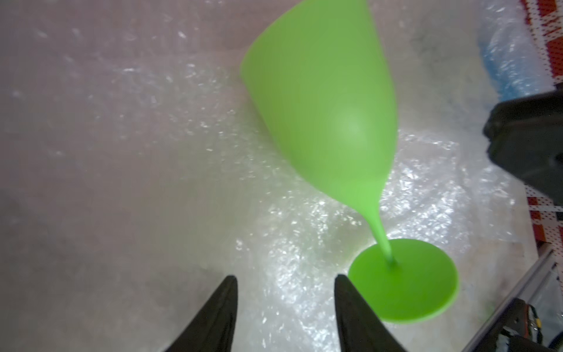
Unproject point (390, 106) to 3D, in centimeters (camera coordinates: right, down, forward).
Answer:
(5.8, -3.5, 10.9)

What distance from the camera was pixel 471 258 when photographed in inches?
11.67

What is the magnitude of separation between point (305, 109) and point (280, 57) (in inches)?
0.98

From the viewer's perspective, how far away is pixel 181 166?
14.2cm

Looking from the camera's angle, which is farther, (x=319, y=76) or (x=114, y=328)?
(x=114, y=328)

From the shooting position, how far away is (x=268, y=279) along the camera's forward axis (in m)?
0.16

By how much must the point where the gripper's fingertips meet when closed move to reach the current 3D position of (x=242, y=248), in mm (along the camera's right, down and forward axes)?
(-33, 5, 61)

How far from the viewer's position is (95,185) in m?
0.12

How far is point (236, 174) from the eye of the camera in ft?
0.51

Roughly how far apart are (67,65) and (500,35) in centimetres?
40.2

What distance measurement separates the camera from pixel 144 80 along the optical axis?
0.445ft

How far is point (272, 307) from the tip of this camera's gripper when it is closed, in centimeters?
8.6

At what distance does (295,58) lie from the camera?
90 millimetres

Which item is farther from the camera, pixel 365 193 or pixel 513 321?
pixel 513 321

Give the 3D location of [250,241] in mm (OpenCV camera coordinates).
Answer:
(-27, 51, 159)

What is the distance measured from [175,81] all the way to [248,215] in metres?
0.11

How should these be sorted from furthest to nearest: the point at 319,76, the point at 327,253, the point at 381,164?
the point at 327,253
the point at 381,164
the point at 319,76

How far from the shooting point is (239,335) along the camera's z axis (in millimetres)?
150

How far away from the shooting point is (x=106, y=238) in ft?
0.41

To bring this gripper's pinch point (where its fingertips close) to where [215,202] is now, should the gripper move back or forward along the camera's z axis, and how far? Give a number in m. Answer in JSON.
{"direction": "forward", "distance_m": 0.055}

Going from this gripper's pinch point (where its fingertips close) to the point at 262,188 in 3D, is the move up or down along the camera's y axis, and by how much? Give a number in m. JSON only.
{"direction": "up", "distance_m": 0.039}

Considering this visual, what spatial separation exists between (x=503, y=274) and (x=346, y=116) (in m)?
0.46

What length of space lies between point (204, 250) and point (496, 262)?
0.46 meters

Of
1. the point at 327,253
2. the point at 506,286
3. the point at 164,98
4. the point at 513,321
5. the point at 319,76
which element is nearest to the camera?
the point at 319,76

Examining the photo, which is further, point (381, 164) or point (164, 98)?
point (164, 98)

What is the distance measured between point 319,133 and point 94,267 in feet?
0.50

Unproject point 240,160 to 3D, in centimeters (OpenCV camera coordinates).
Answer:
(-3.5, -1.0, 15.8)
